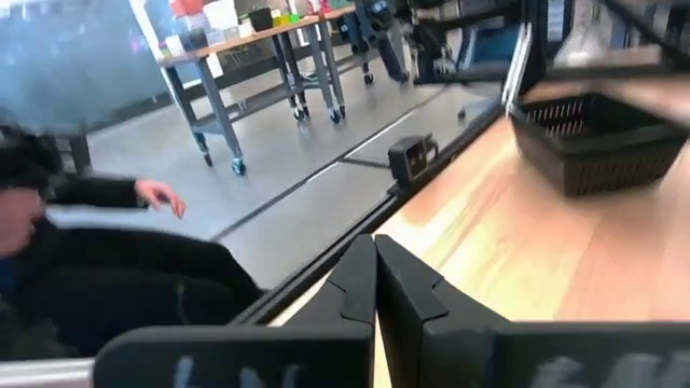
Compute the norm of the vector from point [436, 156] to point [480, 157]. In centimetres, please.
5.8
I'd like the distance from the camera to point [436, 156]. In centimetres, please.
48.3
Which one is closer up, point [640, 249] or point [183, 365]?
point [183, 365]
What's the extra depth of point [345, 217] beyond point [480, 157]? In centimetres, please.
141.6
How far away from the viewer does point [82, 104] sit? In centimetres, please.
351.2
